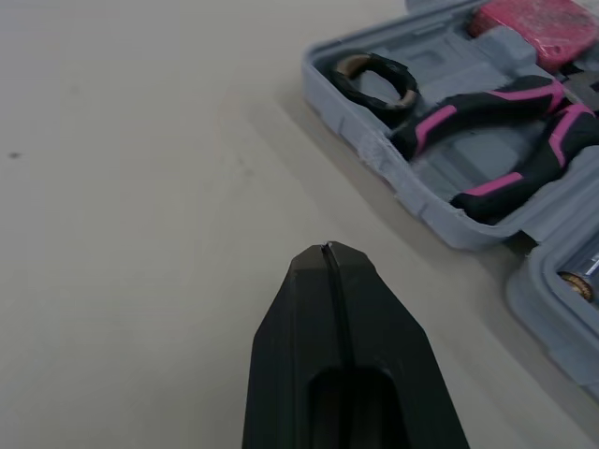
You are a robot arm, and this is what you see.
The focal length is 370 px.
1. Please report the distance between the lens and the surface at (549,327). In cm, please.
11.7 cm
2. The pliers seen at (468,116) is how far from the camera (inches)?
6.4 in
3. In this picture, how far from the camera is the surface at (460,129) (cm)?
16.4 cm
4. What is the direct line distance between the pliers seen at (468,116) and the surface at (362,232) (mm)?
75 mm
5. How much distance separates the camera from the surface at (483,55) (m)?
0.201 m
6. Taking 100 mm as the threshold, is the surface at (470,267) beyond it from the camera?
Yes
